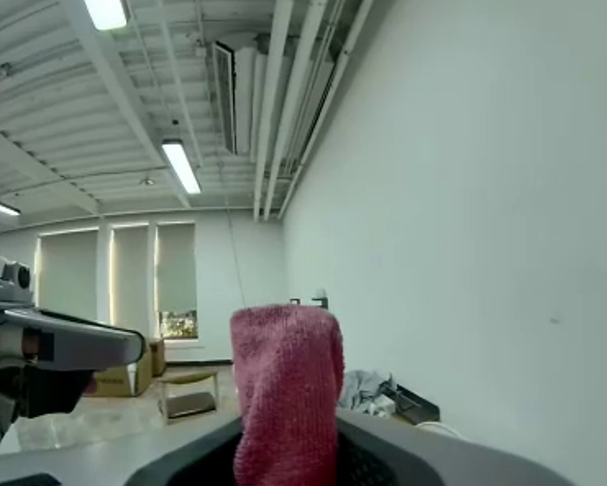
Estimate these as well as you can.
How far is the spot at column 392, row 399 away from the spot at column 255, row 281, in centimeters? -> 354.6 cm.
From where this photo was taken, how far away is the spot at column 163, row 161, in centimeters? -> 269.3 cm.
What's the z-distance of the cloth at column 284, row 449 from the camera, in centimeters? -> 5.8 cm.
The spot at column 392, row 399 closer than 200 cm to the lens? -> Yes.
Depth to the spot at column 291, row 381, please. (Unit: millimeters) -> 71 mm.
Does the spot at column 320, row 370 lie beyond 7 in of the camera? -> No.
